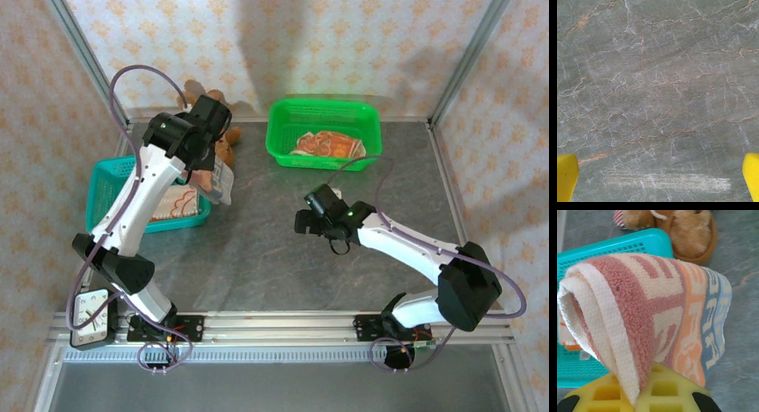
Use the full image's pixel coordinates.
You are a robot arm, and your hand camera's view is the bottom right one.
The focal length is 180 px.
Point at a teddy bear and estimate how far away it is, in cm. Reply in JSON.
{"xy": [686, 223], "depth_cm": 29.7}
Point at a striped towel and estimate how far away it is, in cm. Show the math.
Location: (663, 310)
Edges: (630, 402), (649, 254)
Size in pixels = √((649 - 630)² + (402 - 254)²) = 149 px
Actual size ≈ 6.4 cm
Depth = focal length × actual size / size in pixels = 180 × 6.4 / 149 = 7.7 cm
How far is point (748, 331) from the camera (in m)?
0.34
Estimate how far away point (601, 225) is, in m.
0.47
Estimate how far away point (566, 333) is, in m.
0.42
